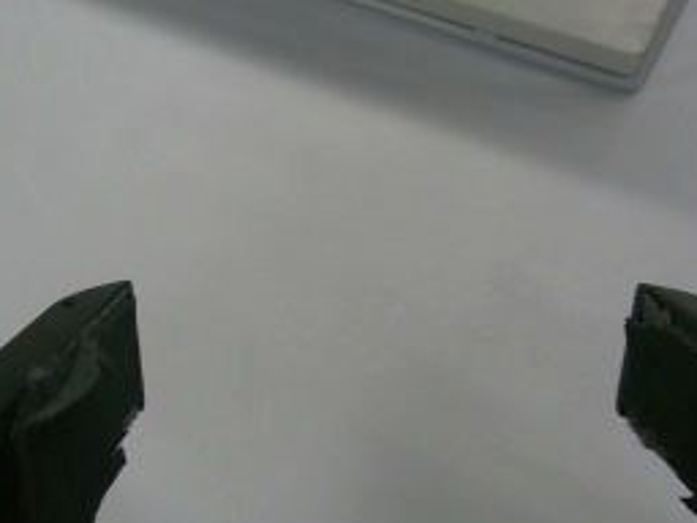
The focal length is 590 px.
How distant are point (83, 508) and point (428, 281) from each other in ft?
0.409

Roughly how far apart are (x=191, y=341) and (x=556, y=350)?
0.106m

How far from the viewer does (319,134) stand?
21.3 centimetres

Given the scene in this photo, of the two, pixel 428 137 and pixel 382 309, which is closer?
pixel 382 309

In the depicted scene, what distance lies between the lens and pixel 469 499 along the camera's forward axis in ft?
0.487

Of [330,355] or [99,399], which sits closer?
[99,399]

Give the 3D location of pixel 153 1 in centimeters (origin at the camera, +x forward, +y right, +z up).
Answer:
(25.7, -8.5, 11.3)

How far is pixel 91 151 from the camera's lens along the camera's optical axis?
21.4 centimetres

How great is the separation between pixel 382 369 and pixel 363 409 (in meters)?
0.013

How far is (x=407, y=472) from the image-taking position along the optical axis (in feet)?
0.500

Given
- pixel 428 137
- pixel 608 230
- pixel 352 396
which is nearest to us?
pixel 352 396

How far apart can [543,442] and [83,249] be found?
153 mm

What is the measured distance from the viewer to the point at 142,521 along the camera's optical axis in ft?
0.485

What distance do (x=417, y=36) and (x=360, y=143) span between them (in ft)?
0.191

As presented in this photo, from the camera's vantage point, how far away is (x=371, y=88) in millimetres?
224

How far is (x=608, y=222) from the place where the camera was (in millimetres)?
190

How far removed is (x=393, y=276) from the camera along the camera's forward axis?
0.182 metres

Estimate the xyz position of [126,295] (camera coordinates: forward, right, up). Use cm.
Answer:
(9.2, -3.5, -0.5)

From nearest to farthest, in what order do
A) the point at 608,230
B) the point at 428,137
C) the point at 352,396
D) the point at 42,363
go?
the point at 42,363 < the point at 352,396 < the point at 608,230 < the point at 428,137

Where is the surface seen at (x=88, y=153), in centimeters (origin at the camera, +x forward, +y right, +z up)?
(21.3, -9.5, 3.9)

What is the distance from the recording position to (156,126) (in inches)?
8.64

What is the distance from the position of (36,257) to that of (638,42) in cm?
21.7

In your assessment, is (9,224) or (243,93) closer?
(9,224)
